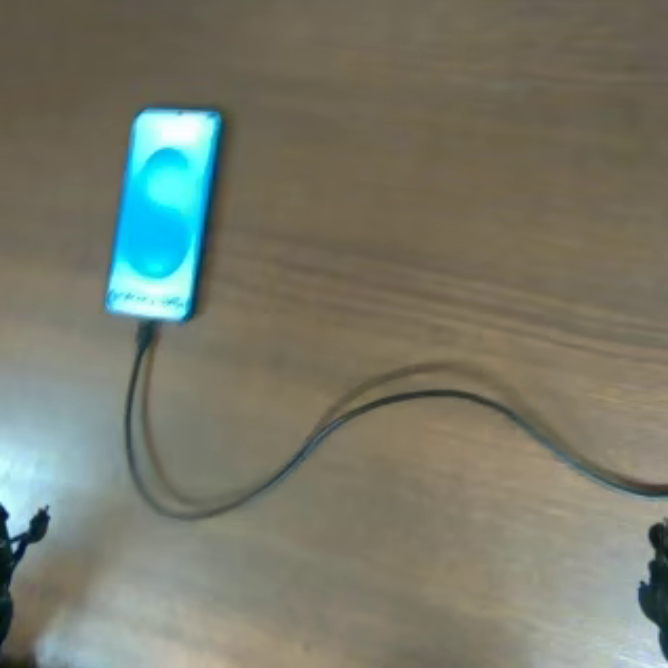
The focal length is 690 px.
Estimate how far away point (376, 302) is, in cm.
47.6
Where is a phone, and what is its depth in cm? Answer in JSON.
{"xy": [171, 150], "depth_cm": 52.4}
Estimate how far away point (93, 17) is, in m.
0.57
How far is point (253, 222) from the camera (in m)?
0.51
